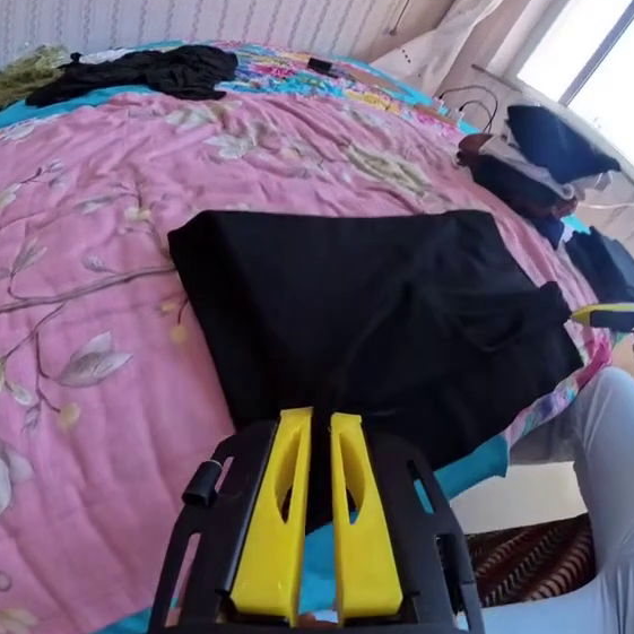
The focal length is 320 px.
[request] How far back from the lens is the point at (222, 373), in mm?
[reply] approximately 206 millimeters
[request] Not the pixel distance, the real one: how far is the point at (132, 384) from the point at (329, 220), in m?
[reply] approximately 0.253 meters
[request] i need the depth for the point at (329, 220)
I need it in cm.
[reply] approximately 34.7 centimeters
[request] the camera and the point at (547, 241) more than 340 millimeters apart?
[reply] yes
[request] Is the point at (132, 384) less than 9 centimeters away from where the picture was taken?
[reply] no
